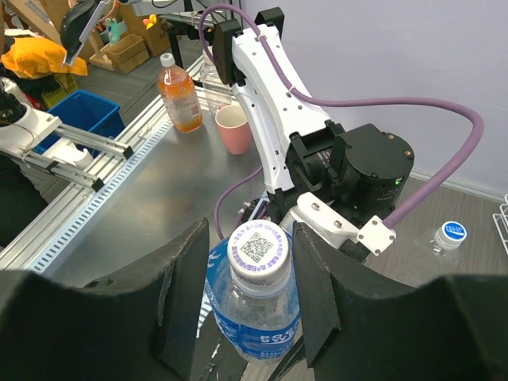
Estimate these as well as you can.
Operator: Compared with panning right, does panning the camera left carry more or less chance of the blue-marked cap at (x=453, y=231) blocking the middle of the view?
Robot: less
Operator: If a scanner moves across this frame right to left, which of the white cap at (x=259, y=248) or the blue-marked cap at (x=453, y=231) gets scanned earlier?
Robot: the blue-marked cap
